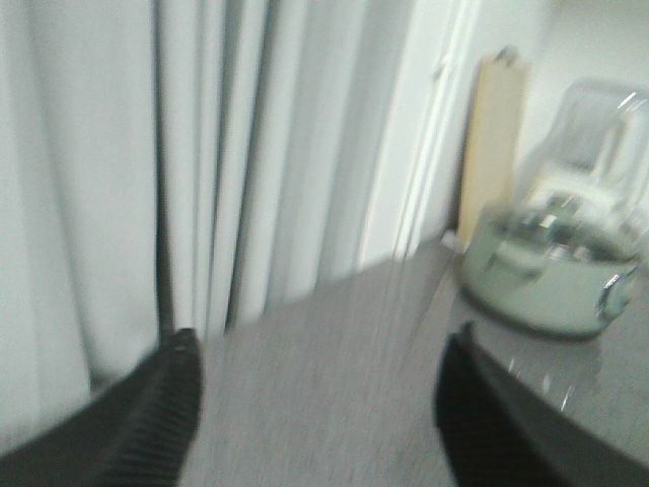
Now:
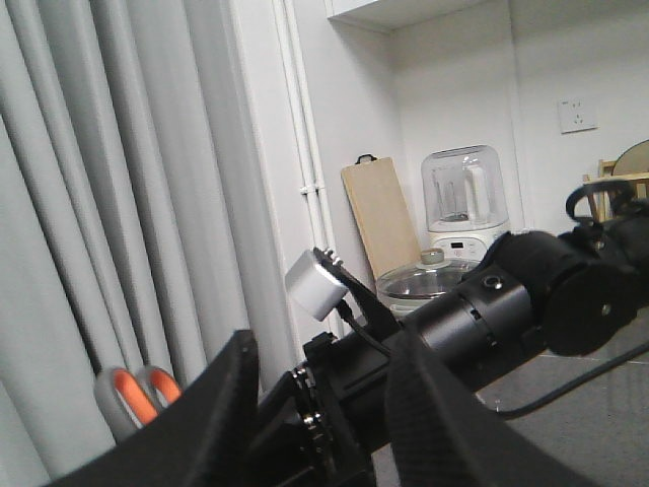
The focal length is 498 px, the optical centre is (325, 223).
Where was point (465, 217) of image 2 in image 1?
[590, 169]
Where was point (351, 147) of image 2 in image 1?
[500, 35]
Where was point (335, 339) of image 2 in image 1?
moved
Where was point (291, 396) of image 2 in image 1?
moved
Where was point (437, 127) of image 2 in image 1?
[593, 51]
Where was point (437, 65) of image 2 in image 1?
out of view
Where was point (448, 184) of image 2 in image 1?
[585, 123]
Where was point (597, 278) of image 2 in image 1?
moved
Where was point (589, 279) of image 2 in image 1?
moved
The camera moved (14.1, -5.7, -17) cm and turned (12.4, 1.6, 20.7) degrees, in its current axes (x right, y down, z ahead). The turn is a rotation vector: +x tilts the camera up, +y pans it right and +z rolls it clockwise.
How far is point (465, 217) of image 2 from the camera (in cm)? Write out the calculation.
In image 1: (590, 169)
Lens distortion: small
Corrected for the turn = (590, 169) rotated by (-12.4, -1.6, -20.7) degrees = (552, 190)
Parallax in x = 552 − 465 = 87 px
Pixels from centre = 552 − 325 = 227 px
Depth = (focal length × move right − pixels from centre × move ahead) / parallax = (498 × 14.1 − 227 × (-17)) / 87 = (7021.8 − (-3859)) / 87 = 10880.8 / 87 = 125.1 cm
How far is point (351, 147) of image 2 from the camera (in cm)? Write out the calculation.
In image 1: (500, 35)
Lens distortion: small
Corrected for the turn = (500, 35) rotated by (-12.4, -1.6, -20.7) degrees = (421, 107)
Parallax in x = 421 − 351 = 70 px
Pixels from centre = 421 − 325 = 96 px
Depth = (focal length × move right − pixels from centre × move ahead) / parallax = (498 × 14.1 − 96 × (-17)) / 70 = (7021.8 − (-1632)) / 70 = 8653.8 / 70 = 123.6 cm
